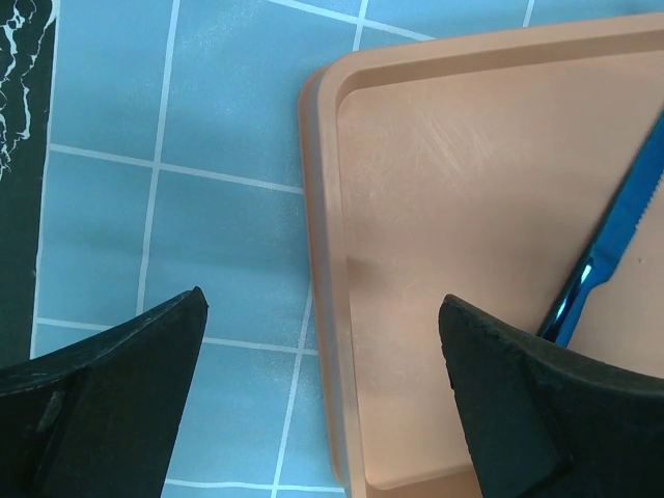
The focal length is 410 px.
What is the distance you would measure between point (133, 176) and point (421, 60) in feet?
0.45

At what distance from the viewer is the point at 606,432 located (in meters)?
0.06

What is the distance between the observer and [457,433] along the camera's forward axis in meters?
0.22

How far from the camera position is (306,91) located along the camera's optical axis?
18.8 cm

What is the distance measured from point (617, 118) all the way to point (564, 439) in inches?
7.54

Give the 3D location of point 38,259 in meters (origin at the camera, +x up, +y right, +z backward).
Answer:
(-0.004, -0.132, -0.186)

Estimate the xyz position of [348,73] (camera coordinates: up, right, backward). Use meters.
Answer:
(0.070, 0.009, -0.158)

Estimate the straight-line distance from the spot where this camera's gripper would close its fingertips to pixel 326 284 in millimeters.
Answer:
35

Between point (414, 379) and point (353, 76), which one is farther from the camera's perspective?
point (414, 379)

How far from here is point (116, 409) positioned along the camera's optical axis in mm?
89

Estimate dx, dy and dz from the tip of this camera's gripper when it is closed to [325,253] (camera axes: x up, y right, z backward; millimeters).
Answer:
(18, 2, -26)

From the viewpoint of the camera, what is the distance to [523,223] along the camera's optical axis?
0.20 meters

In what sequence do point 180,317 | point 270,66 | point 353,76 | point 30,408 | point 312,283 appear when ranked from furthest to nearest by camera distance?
point 312,283
point 270,66
point 353,76
point 180,317
point 30,408

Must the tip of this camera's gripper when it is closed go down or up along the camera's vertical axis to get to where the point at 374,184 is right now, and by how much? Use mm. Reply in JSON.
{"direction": "up", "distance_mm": 50}

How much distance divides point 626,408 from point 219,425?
0.20 meters

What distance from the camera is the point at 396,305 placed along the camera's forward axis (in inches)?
7.82

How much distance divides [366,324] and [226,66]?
13.6 cm

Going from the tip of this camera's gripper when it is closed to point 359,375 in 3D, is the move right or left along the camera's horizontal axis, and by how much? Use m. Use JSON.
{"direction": "right", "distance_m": 0.019}

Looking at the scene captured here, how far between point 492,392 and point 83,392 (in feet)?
0.30

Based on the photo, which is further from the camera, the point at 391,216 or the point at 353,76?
the point at 391,216

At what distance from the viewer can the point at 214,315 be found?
0.661 feet

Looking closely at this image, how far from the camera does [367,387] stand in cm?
20.4

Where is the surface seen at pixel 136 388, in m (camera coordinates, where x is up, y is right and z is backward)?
(-0.033, -0.046, -0.098)

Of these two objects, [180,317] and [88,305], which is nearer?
[180,317]

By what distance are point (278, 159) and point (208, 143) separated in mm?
33

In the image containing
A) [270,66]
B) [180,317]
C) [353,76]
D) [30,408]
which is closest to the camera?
[30,408]

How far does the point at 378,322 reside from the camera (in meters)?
0.20
